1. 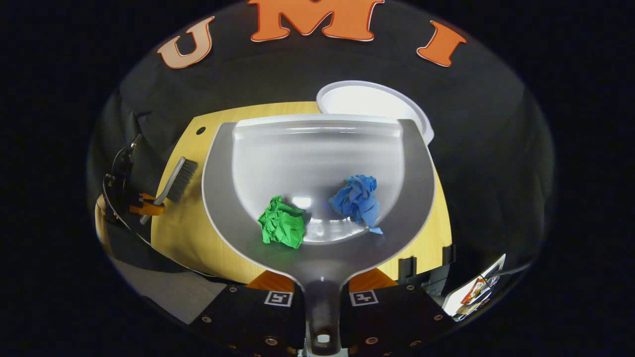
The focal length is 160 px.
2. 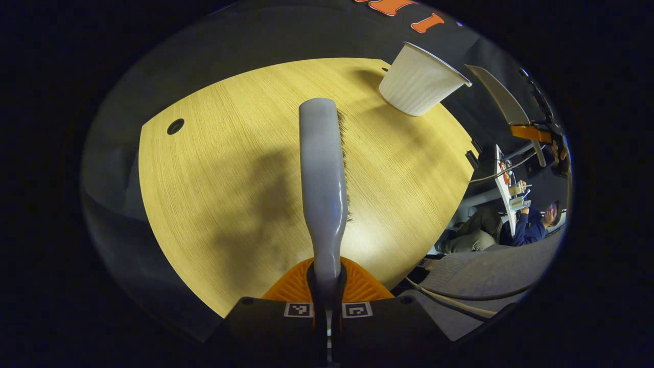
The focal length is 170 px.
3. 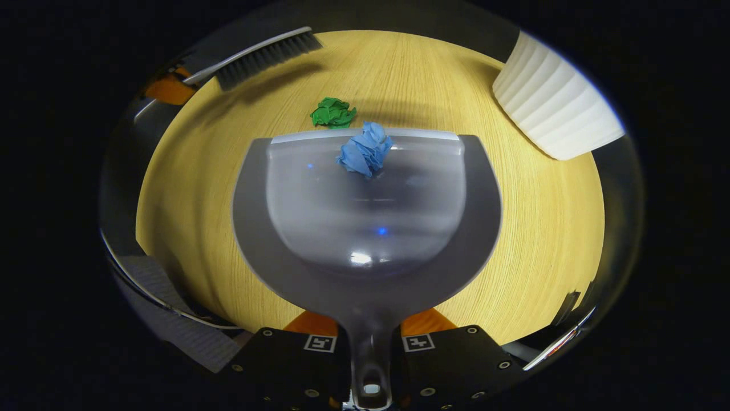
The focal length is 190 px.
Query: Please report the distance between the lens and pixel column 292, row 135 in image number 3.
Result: That's 162 mm.
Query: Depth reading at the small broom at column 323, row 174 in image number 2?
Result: Somewhere near 109 mm.
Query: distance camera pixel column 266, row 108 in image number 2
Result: Close to 325 mm.
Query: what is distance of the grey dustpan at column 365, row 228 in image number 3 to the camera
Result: Looks like 166 mm.
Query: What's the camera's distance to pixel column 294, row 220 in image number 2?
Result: Roughly 270 mm.
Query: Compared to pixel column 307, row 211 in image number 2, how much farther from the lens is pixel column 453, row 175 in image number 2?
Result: About 288 mm further away.
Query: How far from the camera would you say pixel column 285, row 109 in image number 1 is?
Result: Estimated at 502 mm.
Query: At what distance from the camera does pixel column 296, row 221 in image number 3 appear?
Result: Around 166 mm.
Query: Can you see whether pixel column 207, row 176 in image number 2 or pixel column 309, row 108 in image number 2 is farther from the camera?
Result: Looks like pixel column 207, row 176 in image number 2.
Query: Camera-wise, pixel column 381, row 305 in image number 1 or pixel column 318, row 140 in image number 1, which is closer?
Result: Pixel column 381, row 305 in image number 1 is the nearer one.
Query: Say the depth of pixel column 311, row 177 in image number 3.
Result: Estimated at 170 mm.
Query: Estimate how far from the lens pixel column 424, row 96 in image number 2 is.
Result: 334 mm.
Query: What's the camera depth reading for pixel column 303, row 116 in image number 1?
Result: The camera is 154 mm from pixel column 303, row 116 in image number 1.
